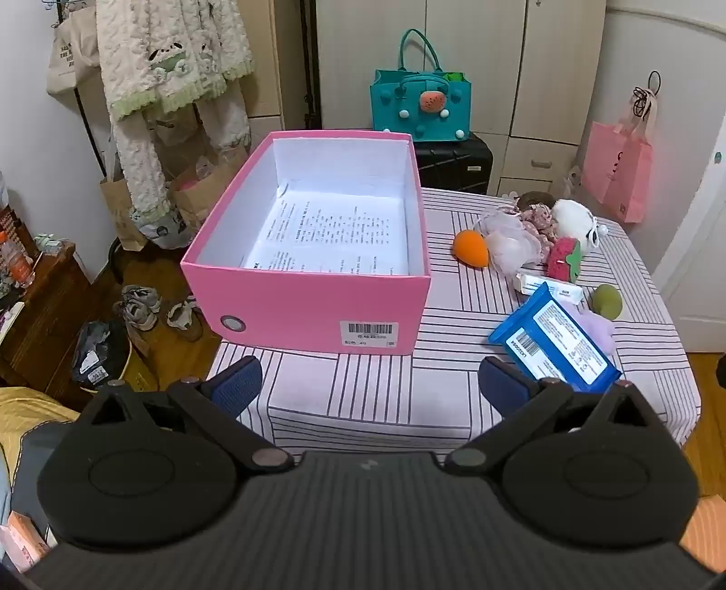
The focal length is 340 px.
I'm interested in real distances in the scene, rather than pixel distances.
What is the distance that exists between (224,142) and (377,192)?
2.986ft

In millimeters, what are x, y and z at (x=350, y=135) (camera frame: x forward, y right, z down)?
(444, -23, -203)

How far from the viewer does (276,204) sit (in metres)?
0.496

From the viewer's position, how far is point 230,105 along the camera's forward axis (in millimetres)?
1049

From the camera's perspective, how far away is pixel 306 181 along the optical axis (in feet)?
1.635

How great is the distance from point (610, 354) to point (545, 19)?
1.156m

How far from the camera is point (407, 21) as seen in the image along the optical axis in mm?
839

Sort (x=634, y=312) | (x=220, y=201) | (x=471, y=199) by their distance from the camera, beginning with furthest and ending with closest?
(x=471, y=199), (x=634, y=312), (x=220, y=201)

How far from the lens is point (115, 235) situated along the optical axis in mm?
1231

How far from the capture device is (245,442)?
66 mm

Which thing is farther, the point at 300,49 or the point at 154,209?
the point at 300,49

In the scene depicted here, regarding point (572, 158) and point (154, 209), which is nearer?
point (154, 209)

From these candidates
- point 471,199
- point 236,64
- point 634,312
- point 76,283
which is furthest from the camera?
point 236,64

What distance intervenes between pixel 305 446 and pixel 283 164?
39.0 centimetres

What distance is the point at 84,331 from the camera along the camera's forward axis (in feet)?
2.307

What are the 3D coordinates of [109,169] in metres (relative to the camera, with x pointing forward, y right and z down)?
(1.019, -1.037, -0.445)

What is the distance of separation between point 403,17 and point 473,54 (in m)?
0.265

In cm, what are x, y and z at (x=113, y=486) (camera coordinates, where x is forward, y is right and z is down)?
(3.8, -4.5, 3.7)

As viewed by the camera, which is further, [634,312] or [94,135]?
[94,135]

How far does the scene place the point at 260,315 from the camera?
0.287 m

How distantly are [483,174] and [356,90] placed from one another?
1.656 feet

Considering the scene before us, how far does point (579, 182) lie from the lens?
111.6 cm

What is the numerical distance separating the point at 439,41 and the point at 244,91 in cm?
73.4
